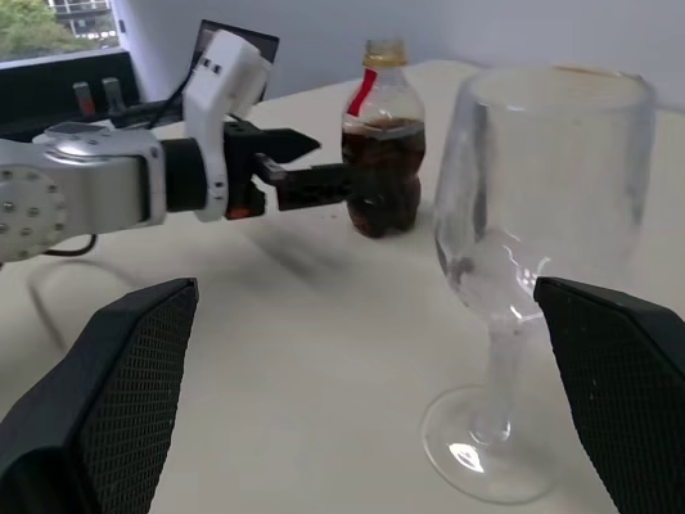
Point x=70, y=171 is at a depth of 27.5 centimeters.
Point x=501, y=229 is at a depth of 17.4 centimeters.
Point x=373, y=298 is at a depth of 35.0 centimeters.
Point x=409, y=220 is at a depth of 41.6 centimeters.
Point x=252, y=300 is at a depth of 35.0 centimeters.
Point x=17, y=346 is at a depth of 31.6 centimeters.
